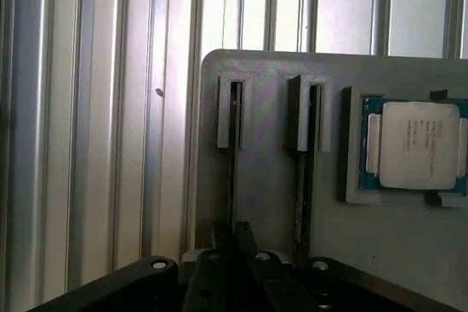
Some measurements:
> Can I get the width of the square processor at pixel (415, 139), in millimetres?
51mm
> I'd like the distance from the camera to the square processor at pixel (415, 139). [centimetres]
16.0cm
